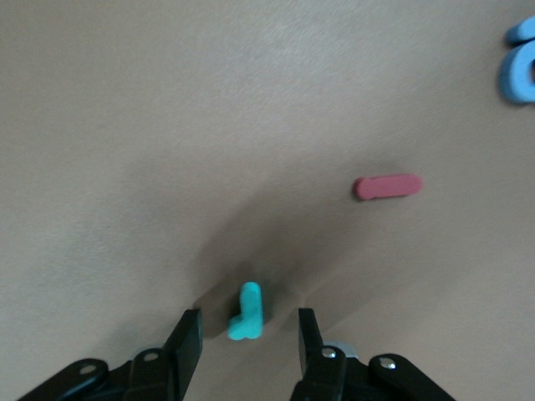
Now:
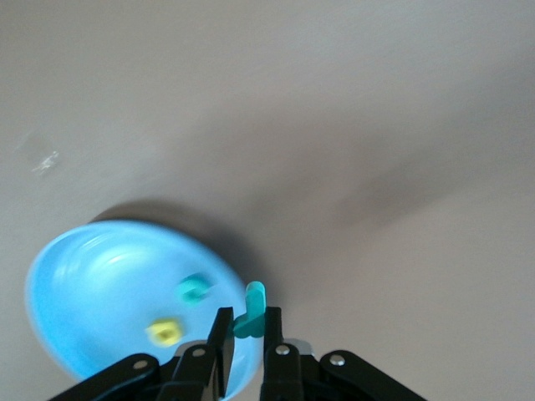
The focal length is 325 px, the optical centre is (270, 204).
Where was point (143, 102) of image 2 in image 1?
out of view
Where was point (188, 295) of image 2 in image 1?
out of view
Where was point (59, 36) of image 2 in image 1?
out of view
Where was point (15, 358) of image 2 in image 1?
out of view
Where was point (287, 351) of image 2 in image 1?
on the gripper
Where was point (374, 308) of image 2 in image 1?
out of view
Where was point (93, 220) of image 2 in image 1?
out of view
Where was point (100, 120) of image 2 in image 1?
out of view
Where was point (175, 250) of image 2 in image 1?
out of view
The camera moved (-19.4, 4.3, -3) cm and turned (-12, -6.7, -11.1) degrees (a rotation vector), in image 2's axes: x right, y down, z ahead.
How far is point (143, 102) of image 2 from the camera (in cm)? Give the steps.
In image 1: out of view, so can't triangulate
Depth ≈ 21.9 cm
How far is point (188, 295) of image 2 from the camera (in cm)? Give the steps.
In image 1: out of view, so can't triangulate
Depth ≈ 26.3 cm
